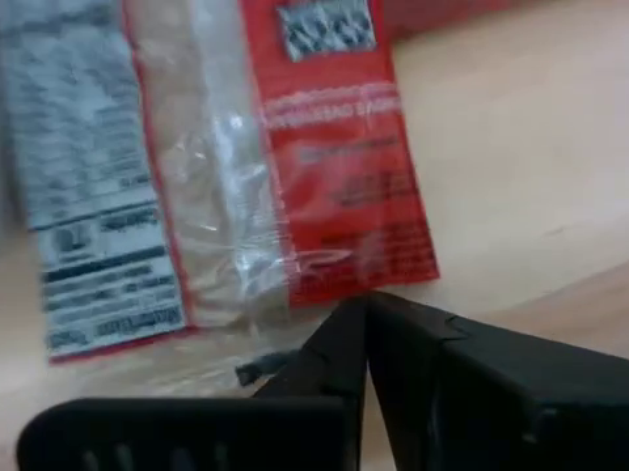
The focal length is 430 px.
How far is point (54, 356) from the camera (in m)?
0.095
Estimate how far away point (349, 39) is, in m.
0.104
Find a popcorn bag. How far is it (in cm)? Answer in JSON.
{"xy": [223, 203], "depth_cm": 9.8}
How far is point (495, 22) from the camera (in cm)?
14.5
